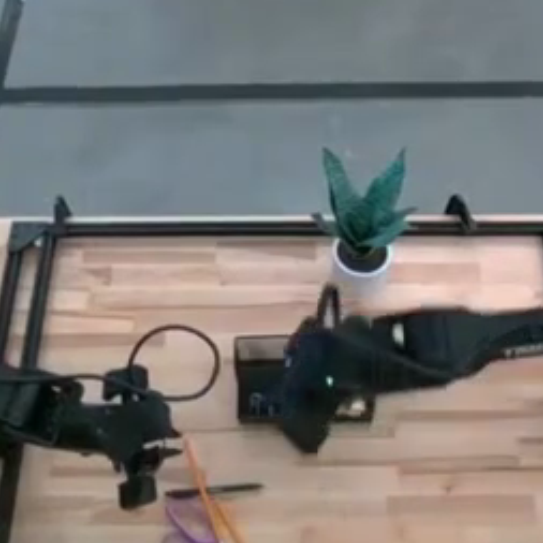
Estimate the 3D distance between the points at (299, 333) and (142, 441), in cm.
24.3
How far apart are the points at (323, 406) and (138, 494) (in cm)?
25.3
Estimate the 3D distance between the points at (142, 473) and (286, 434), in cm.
20.0
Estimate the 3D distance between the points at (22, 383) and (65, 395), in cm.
4.9
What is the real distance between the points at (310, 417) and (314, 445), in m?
0.032
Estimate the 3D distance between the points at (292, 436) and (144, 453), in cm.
21.3
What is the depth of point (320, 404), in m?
0.795
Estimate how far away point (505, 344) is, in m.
0.659
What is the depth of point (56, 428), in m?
0.763
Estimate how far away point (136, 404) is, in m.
0.847
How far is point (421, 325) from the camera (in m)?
0.677
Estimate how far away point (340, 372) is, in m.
0.678
